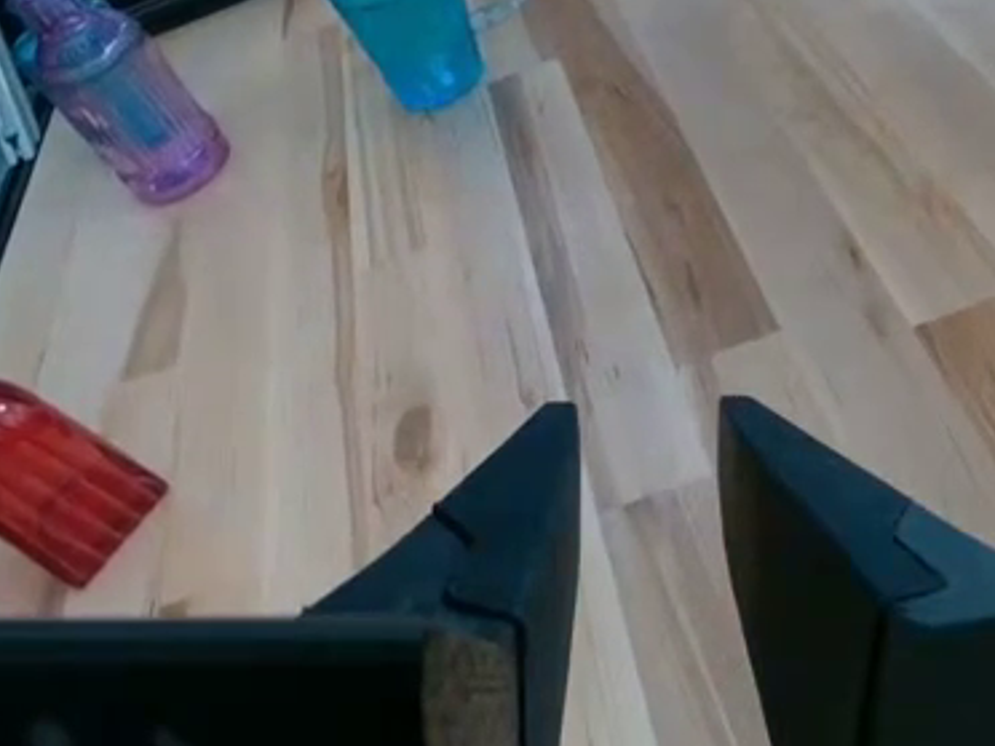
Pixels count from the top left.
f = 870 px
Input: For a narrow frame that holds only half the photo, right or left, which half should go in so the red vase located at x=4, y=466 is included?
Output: left
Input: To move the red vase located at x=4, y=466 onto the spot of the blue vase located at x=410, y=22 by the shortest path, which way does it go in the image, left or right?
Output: right
